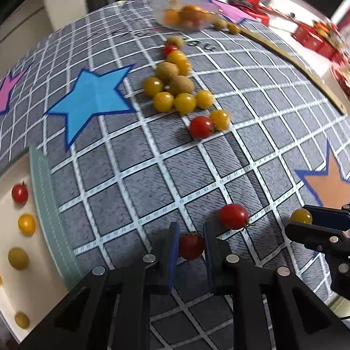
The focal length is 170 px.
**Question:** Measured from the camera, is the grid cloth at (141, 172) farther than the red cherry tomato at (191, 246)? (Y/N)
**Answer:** Y

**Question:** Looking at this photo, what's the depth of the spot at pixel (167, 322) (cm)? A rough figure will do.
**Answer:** 11 centimetres

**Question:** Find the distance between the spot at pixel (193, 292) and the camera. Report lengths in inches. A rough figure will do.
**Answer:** 5 inches

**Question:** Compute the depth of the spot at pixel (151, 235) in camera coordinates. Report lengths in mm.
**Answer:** 131 millimetres

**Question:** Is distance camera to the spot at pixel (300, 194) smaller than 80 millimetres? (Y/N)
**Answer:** N

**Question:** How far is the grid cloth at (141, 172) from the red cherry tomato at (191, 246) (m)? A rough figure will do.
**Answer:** 0.08 metres

